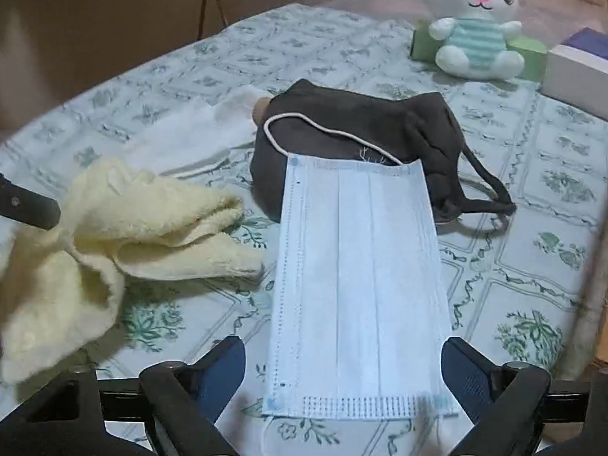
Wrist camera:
If a box is put right beside the white bunny plush on its left-hand side in the picture, is it horizontally closer to the light blue face mask than the white bunny plush is?
yes
Would a leftward swipe starting at the light blue face mask, as seen by the camera, head toward the white bunny plush?
no
If this image were split down the middle into two tiles, which tile would lack the dark grey pouch, left or right?
left
